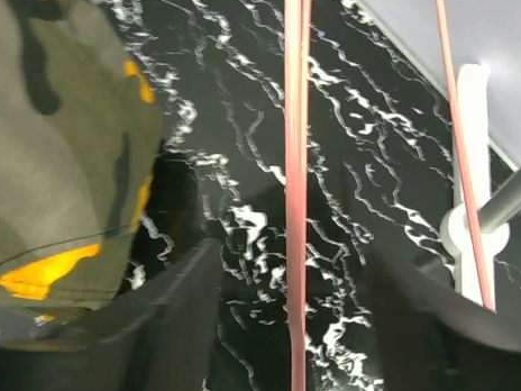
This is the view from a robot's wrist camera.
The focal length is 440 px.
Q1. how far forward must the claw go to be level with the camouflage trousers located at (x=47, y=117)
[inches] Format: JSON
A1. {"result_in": 5.7}

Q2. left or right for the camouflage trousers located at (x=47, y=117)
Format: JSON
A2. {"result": "left"}

